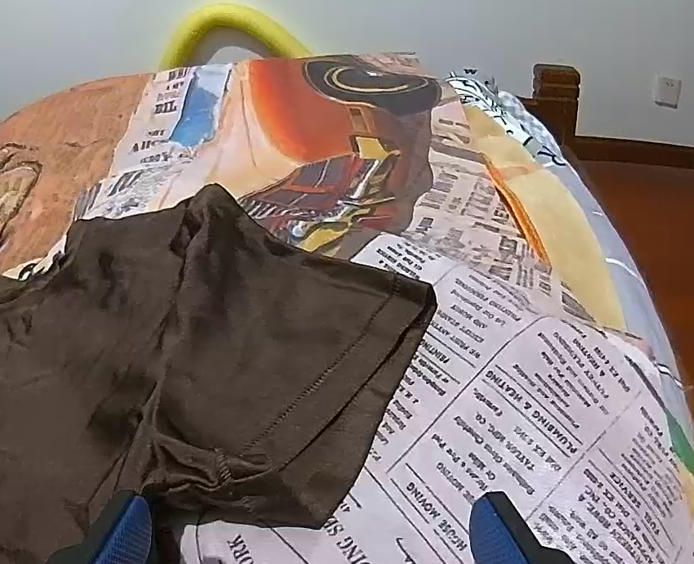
Prompt: Camera distance of the printed bedspread at [527, 405] (cm)? Not visible? Then just say "absent".
Response: 15.3 cm

Prompt: Estimate, in the real 3D scene, the distance from the spot at pixel [476, 484] to the spot at pixel [490, 35]. I need it in cm.
Response: 134.9 cm

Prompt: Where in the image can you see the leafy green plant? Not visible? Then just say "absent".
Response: absent

